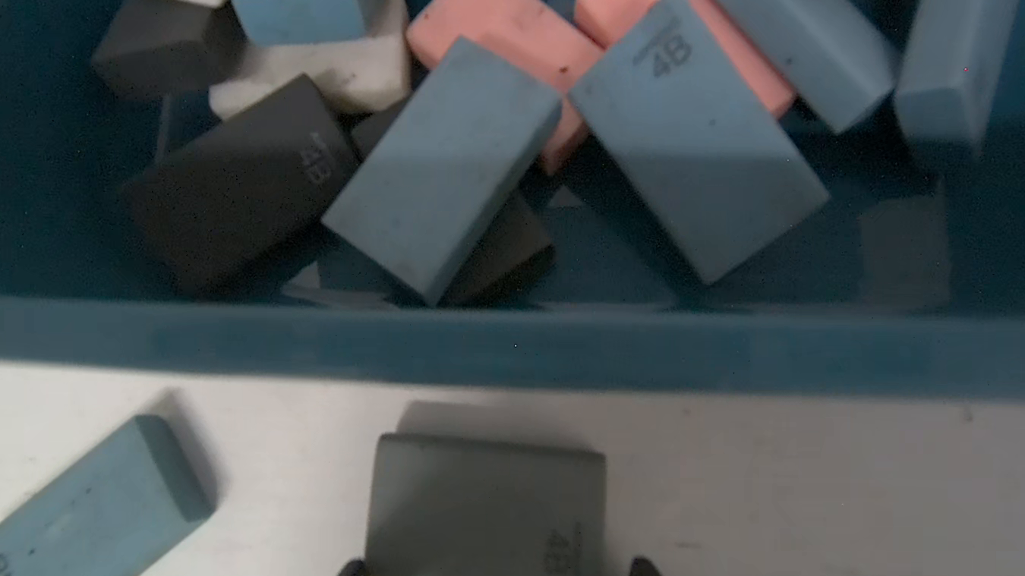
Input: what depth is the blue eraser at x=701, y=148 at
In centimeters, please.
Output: 8.9 centimeters
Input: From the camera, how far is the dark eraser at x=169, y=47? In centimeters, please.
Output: 9.9 centimeters
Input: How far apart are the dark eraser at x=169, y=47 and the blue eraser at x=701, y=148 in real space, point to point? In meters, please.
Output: 0.101 meters
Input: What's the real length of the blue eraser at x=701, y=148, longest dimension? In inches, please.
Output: 1.7 inches
